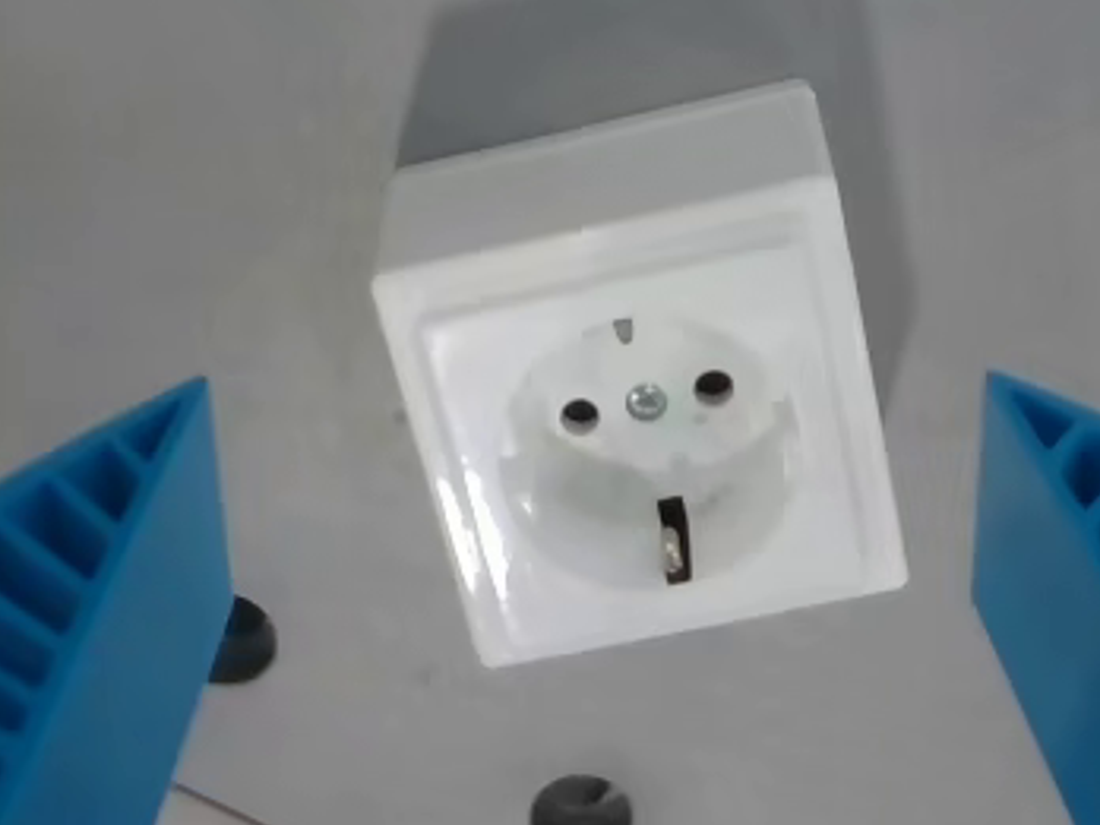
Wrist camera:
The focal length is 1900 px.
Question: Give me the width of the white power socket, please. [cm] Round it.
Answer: 6

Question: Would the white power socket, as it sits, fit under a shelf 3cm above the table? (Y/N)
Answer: N

